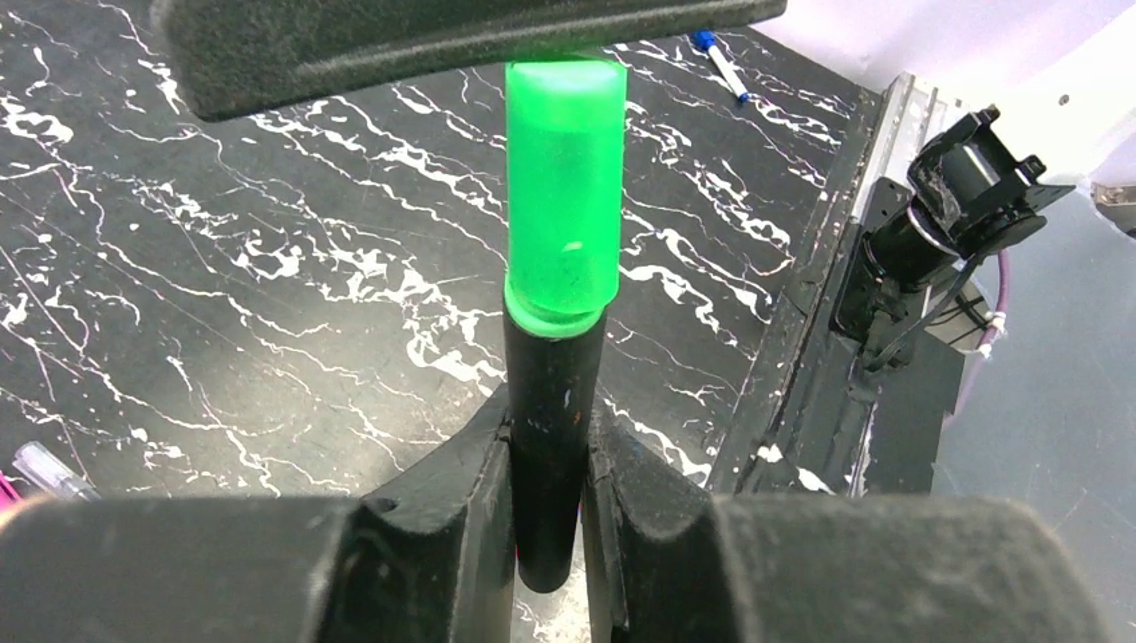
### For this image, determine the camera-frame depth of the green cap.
Looks like 6.7 cm.

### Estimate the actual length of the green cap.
I'd put the green cap at 3.7 cm.

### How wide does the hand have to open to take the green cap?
Somewhere near 1.5 cm.

